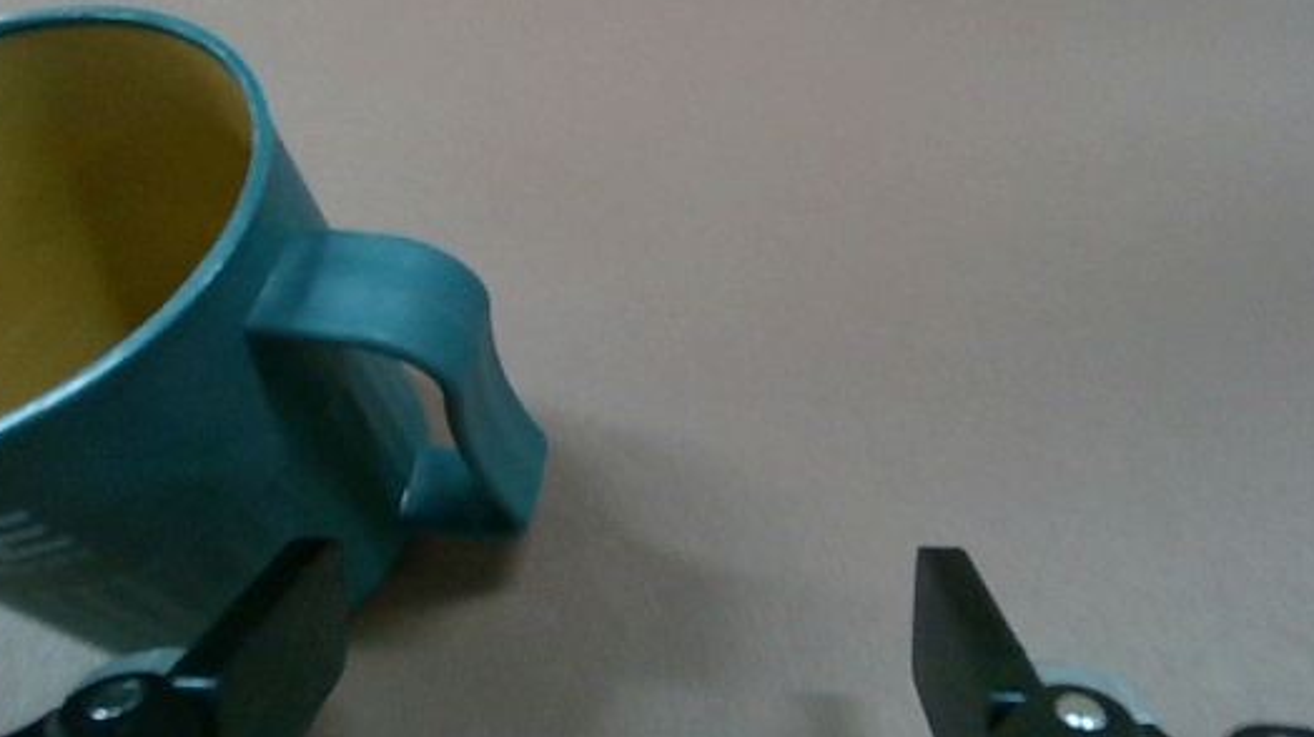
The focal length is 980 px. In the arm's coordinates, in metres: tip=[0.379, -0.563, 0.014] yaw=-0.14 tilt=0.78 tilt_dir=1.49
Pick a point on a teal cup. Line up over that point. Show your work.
Teal cup: at (159, 377)
Going straight down, the gripper lands at: (643, 634)
Gap right in the image ~ -0.049 m
Gap up in the image ~ 0.005 m
Image right, in the arm's axes = (cos(yaw), sin(yaw)) = (cos(-0.14), sin(-0.14)) = (0.990, -0.140)
Image up, in the arm's axes = (-sin(yaw), cos(yaw)) = (0.140, 0.990)
Move = gap right * image right + gap up * image up = -0.049 * (0.990, -0.140) + 0.005 * (0.140, 0.990) = (-0.048, 0.012) m
New position = tip + move = (0.379, -0.563) + (-0.048, 0.012) = (0.331, -0.551) m
Distance to move = sqrt((-0.048)**2 + 0.012**2) = 0.049 m
Lined up to begin with (within 0.02 m)? 0.049 >= 0.02, so no
